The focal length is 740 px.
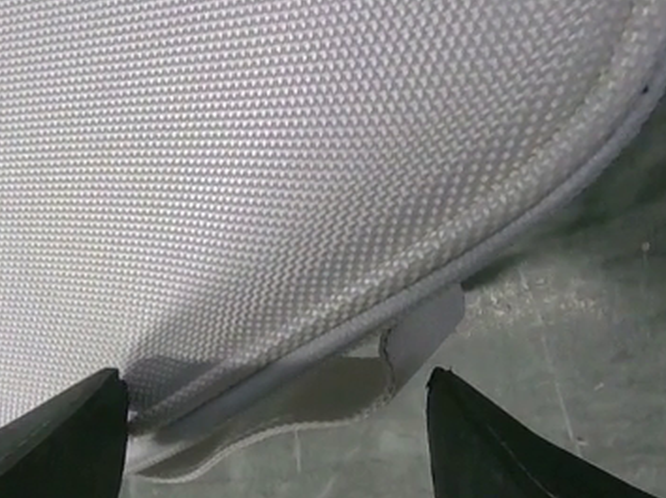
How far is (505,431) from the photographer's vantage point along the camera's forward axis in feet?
0.348

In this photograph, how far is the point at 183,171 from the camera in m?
0.122

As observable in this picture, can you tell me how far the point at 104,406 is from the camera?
128 mm

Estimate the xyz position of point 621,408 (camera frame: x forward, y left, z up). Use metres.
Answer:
(0.188, -0.073, -0.041)

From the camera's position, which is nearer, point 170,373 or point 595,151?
point 595,151

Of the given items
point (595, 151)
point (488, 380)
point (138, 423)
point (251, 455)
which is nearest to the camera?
point (595, 151)

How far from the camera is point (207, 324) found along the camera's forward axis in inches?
5.03

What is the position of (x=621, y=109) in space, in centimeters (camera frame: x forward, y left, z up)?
(9.0, -3.4, 1.6)

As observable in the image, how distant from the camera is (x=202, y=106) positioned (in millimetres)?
118

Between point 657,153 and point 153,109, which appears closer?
point 153,109

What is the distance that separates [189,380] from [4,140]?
0.195 ft

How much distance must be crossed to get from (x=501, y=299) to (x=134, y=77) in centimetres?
11.4

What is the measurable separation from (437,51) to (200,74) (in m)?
0.039

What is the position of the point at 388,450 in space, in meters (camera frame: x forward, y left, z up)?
(0.228, -0.017, -0.063)

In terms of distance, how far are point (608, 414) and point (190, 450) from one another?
10.9 cm

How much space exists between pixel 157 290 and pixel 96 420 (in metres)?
0.025

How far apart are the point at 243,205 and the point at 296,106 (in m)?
0.018

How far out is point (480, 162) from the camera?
101mm

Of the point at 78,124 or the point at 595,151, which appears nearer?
the point at 595,151

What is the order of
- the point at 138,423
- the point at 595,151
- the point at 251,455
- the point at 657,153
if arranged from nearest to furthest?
the point at 595,151 → the point at 138,423 → the point at 657,153 → the point at 251,455

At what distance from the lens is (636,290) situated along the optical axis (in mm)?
178

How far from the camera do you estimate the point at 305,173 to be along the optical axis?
0.112m

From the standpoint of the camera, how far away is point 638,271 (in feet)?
0.581
